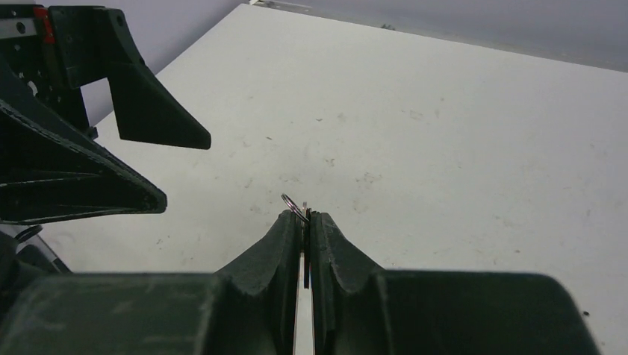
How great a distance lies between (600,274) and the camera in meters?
0.346

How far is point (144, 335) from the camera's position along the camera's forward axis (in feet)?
0.097

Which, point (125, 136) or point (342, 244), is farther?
point (125, 136)

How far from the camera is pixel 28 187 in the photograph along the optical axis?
0.548 ft

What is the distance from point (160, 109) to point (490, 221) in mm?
387

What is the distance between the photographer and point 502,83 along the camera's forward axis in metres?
0.529

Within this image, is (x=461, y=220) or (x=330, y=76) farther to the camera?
(x=330, y=76)

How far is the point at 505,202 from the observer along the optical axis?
412mm

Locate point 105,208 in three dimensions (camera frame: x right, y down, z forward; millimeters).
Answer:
(-116, 17, 177)

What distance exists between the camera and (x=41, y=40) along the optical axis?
19.4cm

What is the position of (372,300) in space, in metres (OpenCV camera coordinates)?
(0.007, 0.015, 0.040)

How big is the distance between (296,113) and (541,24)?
0.444 metres

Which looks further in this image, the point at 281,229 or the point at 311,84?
the point at 311,84

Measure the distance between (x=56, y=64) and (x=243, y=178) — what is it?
1.085ft

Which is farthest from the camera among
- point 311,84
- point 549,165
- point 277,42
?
point 277,42

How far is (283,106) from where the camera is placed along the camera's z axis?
60.0cm

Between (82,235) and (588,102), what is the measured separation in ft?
2.644

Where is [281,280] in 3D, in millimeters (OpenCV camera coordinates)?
(-8, 26, 83)

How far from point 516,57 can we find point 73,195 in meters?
0.655

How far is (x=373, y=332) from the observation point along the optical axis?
1.59 inches

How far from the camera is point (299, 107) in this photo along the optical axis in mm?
591

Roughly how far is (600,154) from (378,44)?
41.4 centimetres

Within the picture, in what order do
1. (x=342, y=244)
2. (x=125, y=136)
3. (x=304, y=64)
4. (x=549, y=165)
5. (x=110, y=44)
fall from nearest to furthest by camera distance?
(x=342, y=244) < (x=110, y=44) < (x=125, y=136) < (x=549, y=165) < (x=304, y=64)
